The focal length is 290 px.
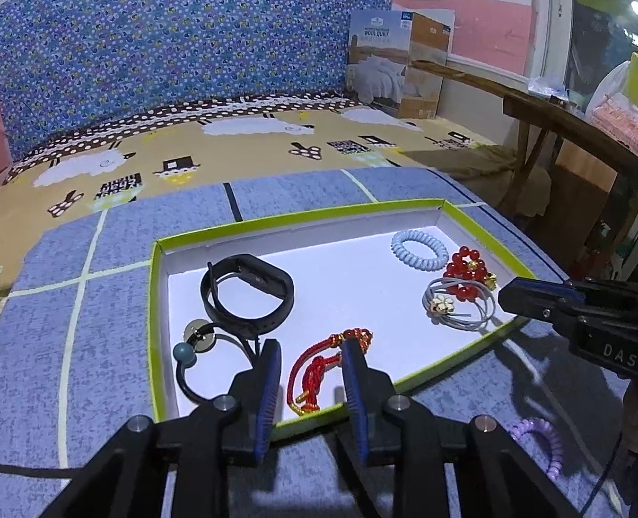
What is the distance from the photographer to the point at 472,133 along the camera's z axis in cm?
109.6

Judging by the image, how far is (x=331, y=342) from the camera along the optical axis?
0.168m

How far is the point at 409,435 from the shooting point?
0.062 meters

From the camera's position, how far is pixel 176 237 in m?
0.197

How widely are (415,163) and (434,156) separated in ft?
0.399

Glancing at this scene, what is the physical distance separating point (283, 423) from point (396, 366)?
0.088 m

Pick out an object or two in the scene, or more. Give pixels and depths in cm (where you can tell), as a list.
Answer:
- sheep-print cover (238, 155): 61.4 cm
- wooden chair (564, 121)
- purple coil hair tie (543, 443)
- flower (439, 306): 18.9 cm
- pale blue coil hair tie (418, 249)
- teal bead (193, 358): 15.2 cm

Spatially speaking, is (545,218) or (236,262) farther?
(545,218)

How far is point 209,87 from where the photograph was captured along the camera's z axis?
1048 millimetres

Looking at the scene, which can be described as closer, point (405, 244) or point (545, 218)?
point (405, 244)

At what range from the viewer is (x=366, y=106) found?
1.237m

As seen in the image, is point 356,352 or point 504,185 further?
point 504,185

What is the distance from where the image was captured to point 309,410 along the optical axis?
0.446ft

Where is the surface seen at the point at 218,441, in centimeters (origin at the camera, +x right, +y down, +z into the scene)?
(-2.5, 4.6, 6.0)

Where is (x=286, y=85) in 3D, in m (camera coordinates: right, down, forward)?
(-0.149, -0.837, 1.214)

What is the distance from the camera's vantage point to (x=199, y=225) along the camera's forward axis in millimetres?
264

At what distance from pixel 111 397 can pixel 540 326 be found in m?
0.327

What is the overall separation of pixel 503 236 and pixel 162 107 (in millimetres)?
1274
